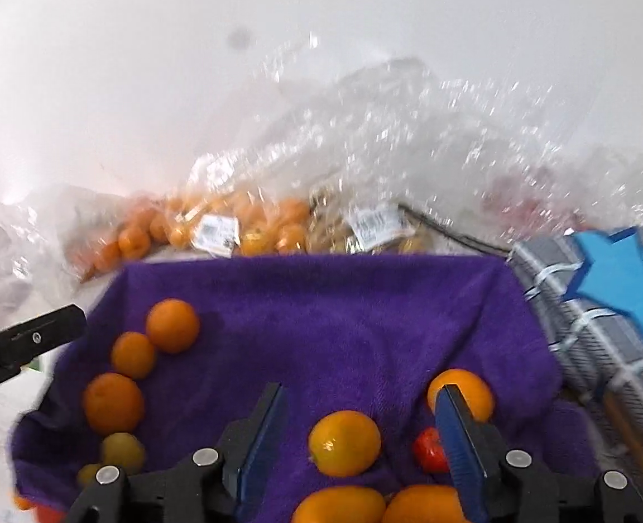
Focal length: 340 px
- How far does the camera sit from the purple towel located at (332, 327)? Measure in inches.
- It's roughly 9.3 in from the lens.
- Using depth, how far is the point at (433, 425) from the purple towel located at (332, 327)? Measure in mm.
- About 99 mm, straight-line.
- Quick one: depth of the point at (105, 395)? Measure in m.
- I'd estimate 0.171 m.
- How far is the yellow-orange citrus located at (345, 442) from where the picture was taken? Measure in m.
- I'd say 0.142 m.
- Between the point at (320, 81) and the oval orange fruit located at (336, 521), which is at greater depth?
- The point at (320, 81) is further.
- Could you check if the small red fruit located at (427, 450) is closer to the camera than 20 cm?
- yes
